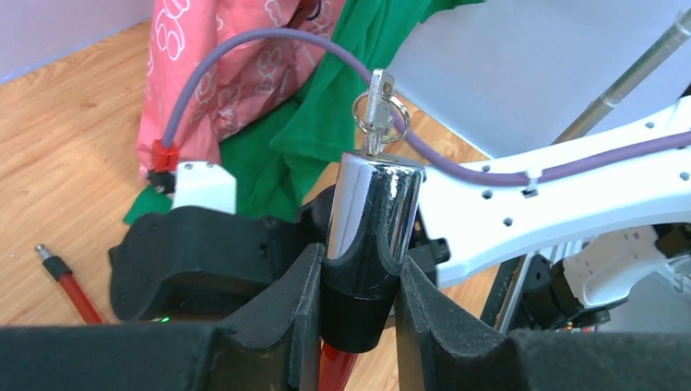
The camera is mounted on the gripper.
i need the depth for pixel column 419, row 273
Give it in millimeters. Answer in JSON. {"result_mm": 116}
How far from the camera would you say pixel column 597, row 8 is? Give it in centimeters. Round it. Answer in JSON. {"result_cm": 56}
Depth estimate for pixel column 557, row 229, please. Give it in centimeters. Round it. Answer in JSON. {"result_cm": 20}
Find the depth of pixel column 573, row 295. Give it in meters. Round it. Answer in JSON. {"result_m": 0.47}
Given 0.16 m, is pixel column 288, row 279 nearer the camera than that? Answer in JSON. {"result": true}
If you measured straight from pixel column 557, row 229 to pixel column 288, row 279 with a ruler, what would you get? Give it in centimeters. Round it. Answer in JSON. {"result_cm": 16}
